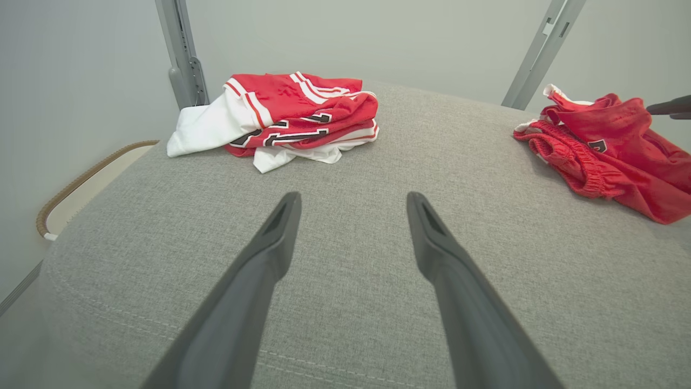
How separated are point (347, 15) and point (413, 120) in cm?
50.4

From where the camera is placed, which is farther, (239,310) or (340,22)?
(340,22)

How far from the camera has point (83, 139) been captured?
19.58 inches

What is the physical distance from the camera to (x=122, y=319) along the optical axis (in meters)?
0.18

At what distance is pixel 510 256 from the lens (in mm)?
224

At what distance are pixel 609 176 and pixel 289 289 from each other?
337 millimetres

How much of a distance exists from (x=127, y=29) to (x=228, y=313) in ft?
2.55

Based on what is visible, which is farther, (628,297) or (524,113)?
(524,113)

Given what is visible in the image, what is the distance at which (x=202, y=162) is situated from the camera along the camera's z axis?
27.2cm

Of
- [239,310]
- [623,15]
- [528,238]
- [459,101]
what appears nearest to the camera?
[239,310]

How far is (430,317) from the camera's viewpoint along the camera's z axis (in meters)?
0.19

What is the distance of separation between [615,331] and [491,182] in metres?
0.16

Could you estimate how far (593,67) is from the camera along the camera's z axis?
0.68 meters

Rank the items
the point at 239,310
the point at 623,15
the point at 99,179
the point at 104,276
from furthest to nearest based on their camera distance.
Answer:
1. the point at 623,15
2. the point at 99,179
3. the point at 104,276
4. the point at 239,310

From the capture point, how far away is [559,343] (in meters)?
0.19

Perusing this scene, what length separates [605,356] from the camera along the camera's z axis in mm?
181

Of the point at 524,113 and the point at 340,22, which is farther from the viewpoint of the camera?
the point at 340,22

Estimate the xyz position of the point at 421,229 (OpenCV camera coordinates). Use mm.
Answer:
(25, 14, 86)

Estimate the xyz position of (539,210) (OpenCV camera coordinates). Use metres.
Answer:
(0.195, 0.025, 0.263)

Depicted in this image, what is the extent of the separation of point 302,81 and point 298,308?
0.28 meters

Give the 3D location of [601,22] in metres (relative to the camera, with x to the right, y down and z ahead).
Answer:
(0.633, -0.406, 0.615)

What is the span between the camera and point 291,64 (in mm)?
808

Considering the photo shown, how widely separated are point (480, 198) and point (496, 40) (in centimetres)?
63.2
